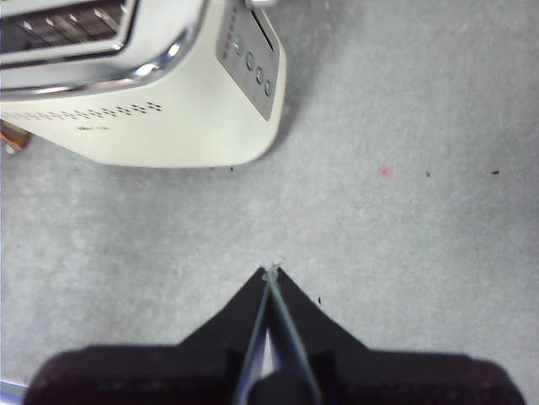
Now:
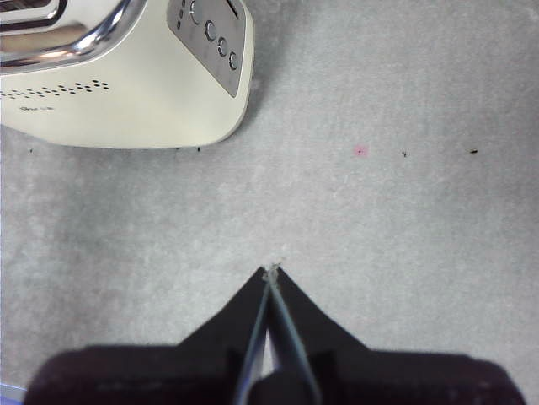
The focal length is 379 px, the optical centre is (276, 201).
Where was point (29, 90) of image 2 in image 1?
[89, 111]
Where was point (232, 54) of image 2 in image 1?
[267, 82]
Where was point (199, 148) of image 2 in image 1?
[232, 168]
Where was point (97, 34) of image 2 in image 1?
[156, 63]
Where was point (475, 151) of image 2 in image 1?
[497, 172]
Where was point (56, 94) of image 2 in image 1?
[114, 114]
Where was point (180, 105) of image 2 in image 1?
[220, 127]
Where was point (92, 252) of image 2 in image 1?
[129, 264]
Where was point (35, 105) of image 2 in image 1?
[92, 124]
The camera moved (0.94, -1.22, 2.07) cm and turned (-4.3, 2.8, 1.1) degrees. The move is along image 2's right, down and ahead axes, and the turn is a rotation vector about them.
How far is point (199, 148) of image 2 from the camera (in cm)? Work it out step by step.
In image 1: (232, 168)
Lens distortion: small
Corrected for the turn = (232, 168) rotated by (4.3, -2.8, -1.1) degrees = (212, 140)
Shift in x = 212 - 199 = 13 px
Pixels from centre = 212 - 276 = -64 px
Depth = (focal length * move right - pixels from centre * move ahead) / shift = (379 * 0.94 - (-64) * 2.07) / 13 = (356.26 - (-132.48)) / 13 = 488.74 / 13 = 37.6 cm
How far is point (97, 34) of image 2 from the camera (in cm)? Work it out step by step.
In image 1: (156, 63)
Lens distortion: small
Corrected for the turn = (156, 63) rotated by (4.3, -2.8, -1.1) degrees = (128, 30)
Shift in x = 128 - 97 = 31 px
Pixels from centre = 128 - 276 = -148 px
Depth = (focal length * move right - pixels from centre * move ahead) / shift = (379 * 0.94 - (-148) * 2.07) / 31 = (356.26 - (-306.36)) / 31 = 662.62 / 31 = 21.4 cm
